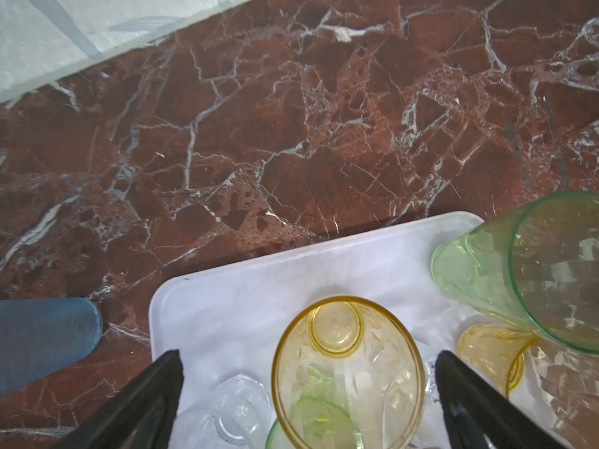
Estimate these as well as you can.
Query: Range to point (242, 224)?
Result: 30.4 centimeters
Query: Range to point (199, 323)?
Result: 28.7 centimeters
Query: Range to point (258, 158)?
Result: 31.5 centimeters
